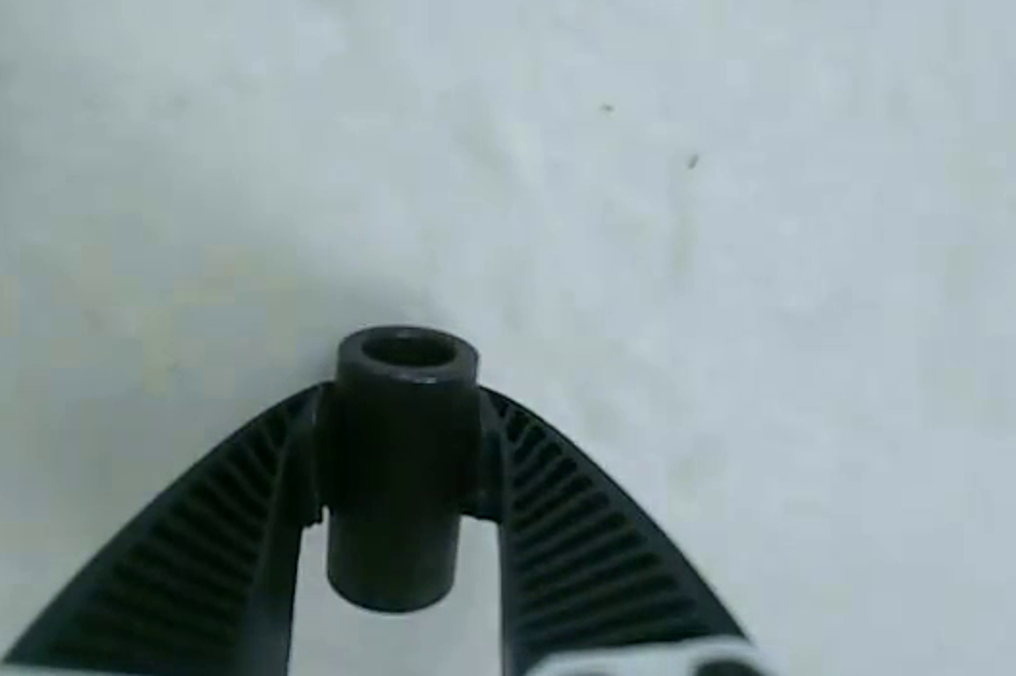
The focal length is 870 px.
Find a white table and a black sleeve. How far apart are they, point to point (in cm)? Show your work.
White table: pixel (729, 76), depth ≈ 12.0 cm
Black sleeve: pixel (401, 490), depth ≈ 11.9 cm
Offset in the image plane ≈ 7.3 cm
Depth offset = 12.0 - 11.9 = 0.1 cm
Total distance = √(offset in the image plane² + depth offset²) = √(7.3² + 0.1²) = 7.3 cm
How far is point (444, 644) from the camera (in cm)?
15.4
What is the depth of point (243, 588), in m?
0.091
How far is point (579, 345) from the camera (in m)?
0.132
